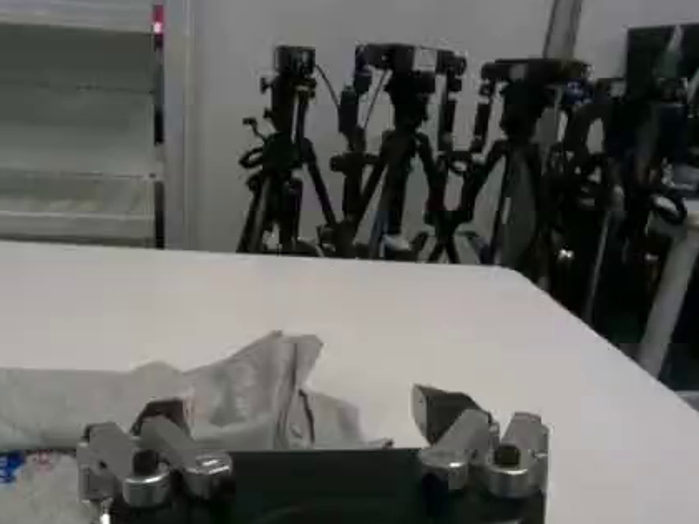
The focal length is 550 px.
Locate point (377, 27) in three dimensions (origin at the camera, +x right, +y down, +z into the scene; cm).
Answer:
(7.4, -65.5, 158.1)

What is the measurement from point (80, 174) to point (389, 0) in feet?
3.143

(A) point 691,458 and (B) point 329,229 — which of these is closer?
(A) point 691,458

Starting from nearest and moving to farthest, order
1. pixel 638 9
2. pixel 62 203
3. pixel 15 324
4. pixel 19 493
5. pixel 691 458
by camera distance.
1. pixel 19 493
2. pixel 691 458
3. pixel 15 324
4. pixel 62 203
5. pixel 638 9

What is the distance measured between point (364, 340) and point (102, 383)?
228 mm

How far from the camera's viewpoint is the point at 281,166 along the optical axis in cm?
108.3

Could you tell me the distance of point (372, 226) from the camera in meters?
1.265

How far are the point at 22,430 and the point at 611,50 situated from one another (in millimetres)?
1927

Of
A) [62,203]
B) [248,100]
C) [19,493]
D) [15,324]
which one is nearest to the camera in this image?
[19,493]

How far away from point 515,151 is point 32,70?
3.691 feet

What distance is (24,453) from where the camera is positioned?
294 mm

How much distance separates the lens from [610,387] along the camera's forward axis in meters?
0.464

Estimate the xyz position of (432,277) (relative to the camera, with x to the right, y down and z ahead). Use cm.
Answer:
(9.8, 2.0, 68.0)

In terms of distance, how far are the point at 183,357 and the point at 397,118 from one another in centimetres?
93.7

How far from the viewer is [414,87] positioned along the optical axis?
1.202m

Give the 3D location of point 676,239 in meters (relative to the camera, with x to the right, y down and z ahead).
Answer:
(0.750, -0.050, 1.345)

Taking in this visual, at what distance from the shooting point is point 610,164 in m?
1.368

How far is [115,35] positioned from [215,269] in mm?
901

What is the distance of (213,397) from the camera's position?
360mm

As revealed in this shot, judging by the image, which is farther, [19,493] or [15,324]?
[15,324]

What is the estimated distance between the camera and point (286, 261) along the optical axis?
0.678m

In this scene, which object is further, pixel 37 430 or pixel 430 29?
pixel 430 29

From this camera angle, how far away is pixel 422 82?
1.202 meters
